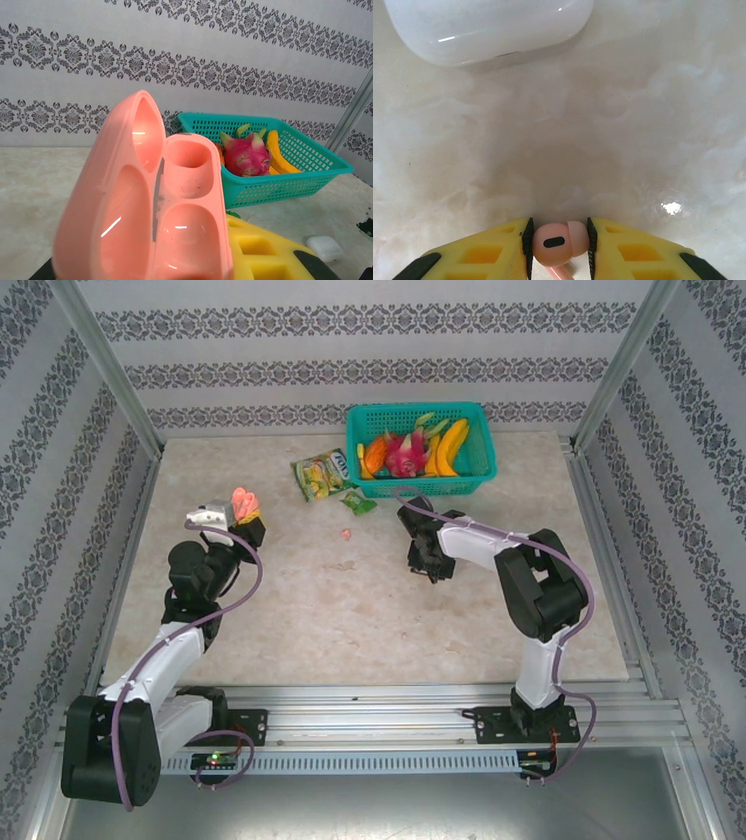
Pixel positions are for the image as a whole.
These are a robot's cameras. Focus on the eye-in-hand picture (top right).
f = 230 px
Q: Is the marble table at [618, 134] nearer to the point the photo was taken from than the shut white charging case at [489, 29]?
A: Nope.
Q: How far back from the lens is the pink earbud at [555, 241]?
A: 3.3 in.
Q: please estimate depth for pixel [534, 54]
A: 3.1 in.
Q: Camera-to-pixel [456, 215] range?
A: 3.7 in.
